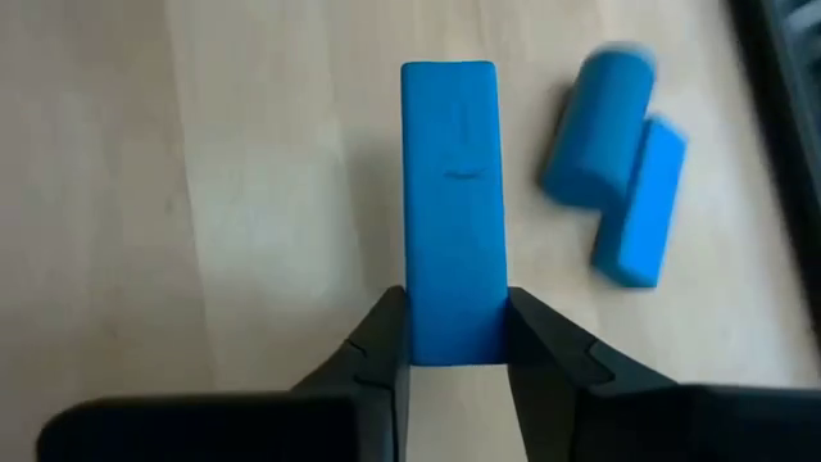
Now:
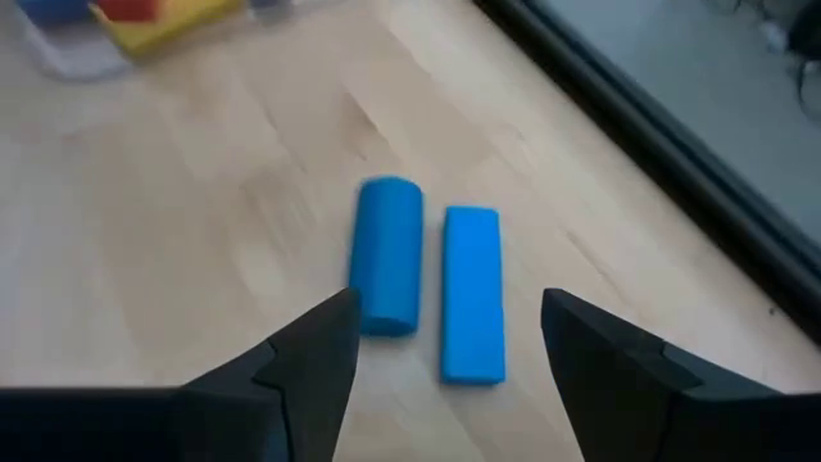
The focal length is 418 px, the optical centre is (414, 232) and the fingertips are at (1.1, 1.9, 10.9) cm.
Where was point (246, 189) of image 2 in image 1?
out of view
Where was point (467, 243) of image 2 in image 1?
[658, 162]
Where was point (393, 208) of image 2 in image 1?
[623, 85]
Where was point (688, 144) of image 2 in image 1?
out of view
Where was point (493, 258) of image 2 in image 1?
[672, 184]
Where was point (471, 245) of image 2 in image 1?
[660, 165]
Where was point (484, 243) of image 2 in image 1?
[670, 168]
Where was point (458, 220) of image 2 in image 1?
[656, 137]
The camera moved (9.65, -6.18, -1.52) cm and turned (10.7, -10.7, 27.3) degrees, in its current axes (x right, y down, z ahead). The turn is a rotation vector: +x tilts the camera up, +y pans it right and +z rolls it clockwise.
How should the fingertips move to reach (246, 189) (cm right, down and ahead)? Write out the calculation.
Match in image 1: out of view, so can't triangulate
Depth ≈ 20.3 cm
Right of the camera = (x − centre x) × depth ÷ focal length = (246 − 414) × 20.3 ÷ 418 = -8.2 cm
Down from the camera = (y − centre y) × depth ÷ focal length = (189 − 232) × 20.3 ÷ 418 = -2.1 cm
From the fingertips = (right, down, depth) − fingertips = (-8.2, -2.1, 20.3) − (1.1, 1.9, 10.9) = (-9.3, -4.0, 9.4) cm
Between the fingers? no
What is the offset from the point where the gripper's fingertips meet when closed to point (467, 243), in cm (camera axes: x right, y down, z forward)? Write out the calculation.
Match in image 1: (658, 162)
Lens distortion: small
With the camera's turn undone = (658, 162) rotated by (-10.7, 10.7, -27.3) degrees = (711, 103)
Parallax in x = 711 − 467 = 244 px
Pixels from centre = 711 − 414 = 297 px
Depth = (focal length × move right − pixels from centre × move ahead) ÷ parallax = (418 × 9.65 − 297 × (-1.52)) ÷ 244 = (4033.7 − (-451.44)) ÷ 244 = 4485.14 ÷ 244 = 18.4 cm
Right of the camera = (x − centre x) × depth ÷ focal length = (467 − 414) × 18.4 ÷ 418 = 2.3 cm
Down from the camera = (y − centre y) × depth ÷ focal length = (243 − 232) × 18.4 ÷ 418 = 0.5 cm
From the fingertips = (right, down, depth) − fingertips = (2.3, 0.5, 18.4) − (1.1, 1.9, 10.9) = (1.2, -1.4, 7.5) cm
Between the fingers? no
